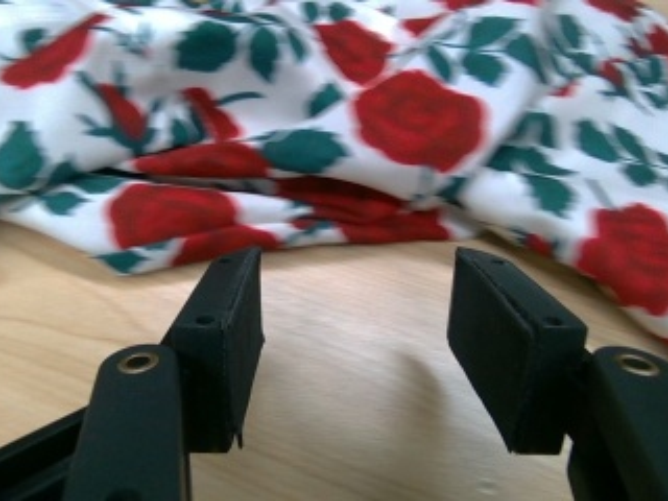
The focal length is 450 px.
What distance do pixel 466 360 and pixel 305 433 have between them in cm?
4.3

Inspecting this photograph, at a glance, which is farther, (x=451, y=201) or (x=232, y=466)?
(x=451, y=201)

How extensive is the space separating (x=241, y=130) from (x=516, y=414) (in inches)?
4.48

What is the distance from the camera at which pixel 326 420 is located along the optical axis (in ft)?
0.36

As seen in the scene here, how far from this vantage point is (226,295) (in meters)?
0.08

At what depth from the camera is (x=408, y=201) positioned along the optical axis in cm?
13.9

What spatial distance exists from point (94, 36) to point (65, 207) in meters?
0.05

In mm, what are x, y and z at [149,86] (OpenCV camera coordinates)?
(-57, -51, 138)

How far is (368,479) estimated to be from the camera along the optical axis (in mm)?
103

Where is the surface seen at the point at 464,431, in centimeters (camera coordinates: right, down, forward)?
(3.2, 4.4, 11.1)

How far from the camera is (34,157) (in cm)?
12.6

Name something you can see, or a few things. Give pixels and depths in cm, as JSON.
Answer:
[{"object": "cloth", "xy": [314, 157], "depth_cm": 13.2}]

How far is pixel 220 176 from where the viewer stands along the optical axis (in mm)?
136

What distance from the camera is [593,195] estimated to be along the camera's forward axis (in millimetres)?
142

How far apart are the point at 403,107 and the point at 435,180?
0.98 inches

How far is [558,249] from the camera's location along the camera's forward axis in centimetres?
12.8
